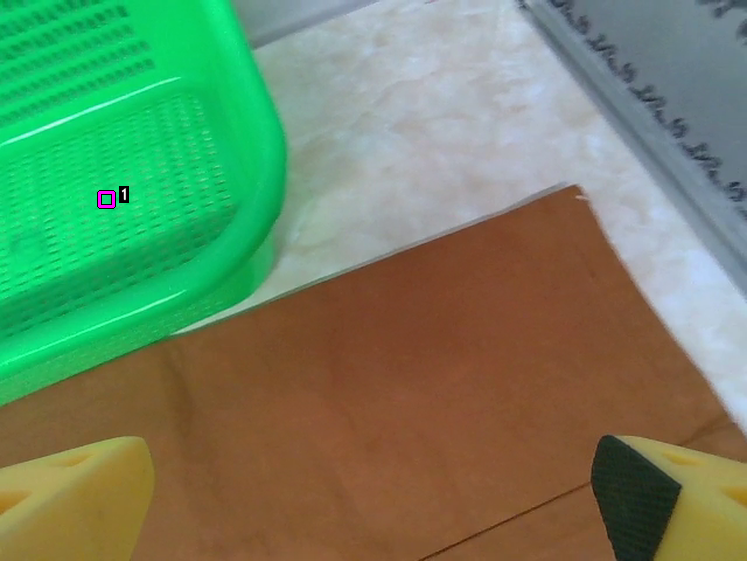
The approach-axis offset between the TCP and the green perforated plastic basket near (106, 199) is 9.5 inches.
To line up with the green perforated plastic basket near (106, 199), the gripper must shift left.
